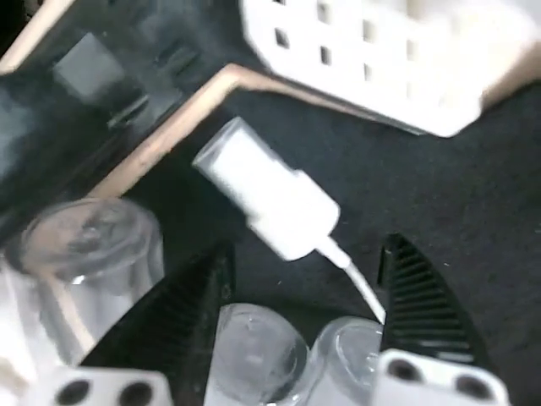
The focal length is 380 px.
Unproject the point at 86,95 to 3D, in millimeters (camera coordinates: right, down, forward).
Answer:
(-49, -28, 106)

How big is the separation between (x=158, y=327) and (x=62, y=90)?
68 mm

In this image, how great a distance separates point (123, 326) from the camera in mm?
91

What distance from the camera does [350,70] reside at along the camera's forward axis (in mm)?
104

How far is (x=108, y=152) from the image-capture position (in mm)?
115

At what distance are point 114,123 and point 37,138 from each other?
2.2cm

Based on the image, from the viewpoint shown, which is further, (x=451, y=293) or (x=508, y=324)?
(x=508, y=324)

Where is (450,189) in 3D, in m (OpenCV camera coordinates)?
(0.062, -0.003, 0.128)

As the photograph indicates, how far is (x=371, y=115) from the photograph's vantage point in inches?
4.57

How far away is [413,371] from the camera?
0.251 ft

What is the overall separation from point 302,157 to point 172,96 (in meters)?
0.044

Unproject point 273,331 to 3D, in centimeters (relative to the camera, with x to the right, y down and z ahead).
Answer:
(0.3, 5.2, 15.0)

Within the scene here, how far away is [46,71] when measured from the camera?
0.336 ft

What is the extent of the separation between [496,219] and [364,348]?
0.226ft

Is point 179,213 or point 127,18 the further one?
point 179,213

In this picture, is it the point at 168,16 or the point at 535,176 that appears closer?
the point at 168,16

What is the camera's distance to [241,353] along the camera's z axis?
14.9cm

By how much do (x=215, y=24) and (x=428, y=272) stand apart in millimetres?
87

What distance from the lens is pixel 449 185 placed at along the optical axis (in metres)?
0.128

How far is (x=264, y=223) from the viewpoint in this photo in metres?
0.129

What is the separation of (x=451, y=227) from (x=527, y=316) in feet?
0.183
